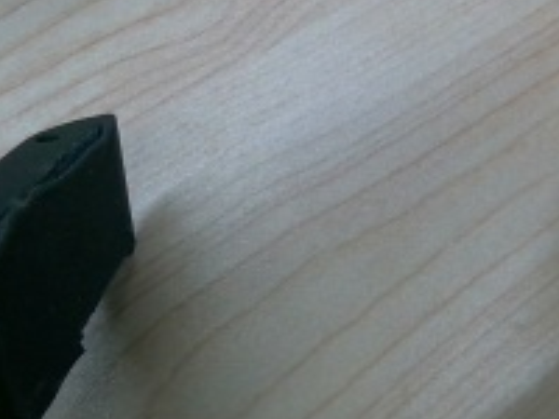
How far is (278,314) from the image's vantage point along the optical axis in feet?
0.326

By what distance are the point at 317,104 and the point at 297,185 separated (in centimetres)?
1.6

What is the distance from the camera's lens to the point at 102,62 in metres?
0.117

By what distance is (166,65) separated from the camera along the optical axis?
0.116 m

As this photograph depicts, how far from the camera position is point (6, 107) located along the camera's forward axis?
4.56 inches

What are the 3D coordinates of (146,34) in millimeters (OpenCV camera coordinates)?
(-25, -34, 118)

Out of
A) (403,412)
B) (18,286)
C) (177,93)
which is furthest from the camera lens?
(177,93)

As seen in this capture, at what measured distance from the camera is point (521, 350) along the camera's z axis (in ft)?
0.307

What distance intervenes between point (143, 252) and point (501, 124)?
0.066m

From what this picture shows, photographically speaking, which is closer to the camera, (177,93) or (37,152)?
(37,152)

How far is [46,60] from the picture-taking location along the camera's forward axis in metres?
0.118

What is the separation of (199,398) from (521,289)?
5.3 centimetres

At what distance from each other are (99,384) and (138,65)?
0.056 meters

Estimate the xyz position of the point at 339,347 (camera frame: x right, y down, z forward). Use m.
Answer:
(0.010, 0.022, 0.097)

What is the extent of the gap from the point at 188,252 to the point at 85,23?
5.1 centimetres

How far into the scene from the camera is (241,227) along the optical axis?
10.4cm

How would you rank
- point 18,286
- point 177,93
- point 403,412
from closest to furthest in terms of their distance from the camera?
1. point 18,286
2. point 403,412
3. point 177,93

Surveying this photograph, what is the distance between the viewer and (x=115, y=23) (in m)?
0.119

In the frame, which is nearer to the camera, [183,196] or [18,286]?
[18,286]

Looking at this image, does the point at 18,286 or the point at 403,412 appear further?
the point at 403,412

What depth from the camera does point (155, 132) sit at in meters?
0.112

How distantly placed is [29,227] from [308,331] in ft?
0.149

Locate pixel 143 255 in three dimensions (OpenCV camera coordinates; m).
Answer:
(-0.022, 0.007, 0.105)
